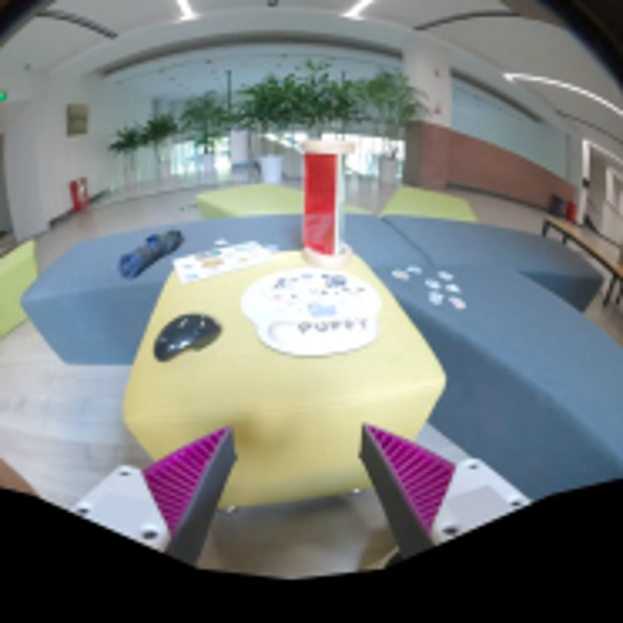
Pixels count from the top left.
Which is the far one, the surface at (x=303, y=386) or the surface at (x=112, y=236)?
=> surface at (x=112, y=236)
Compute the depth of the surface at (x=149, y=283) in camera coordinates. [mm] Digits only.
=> 652
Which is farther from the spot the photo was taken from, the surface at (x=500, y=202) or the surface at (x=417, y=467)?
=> surface at (x=500, y=202)
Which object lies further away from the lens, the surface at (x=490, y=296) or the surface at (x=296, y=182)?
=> surface at (x=296, y=182)
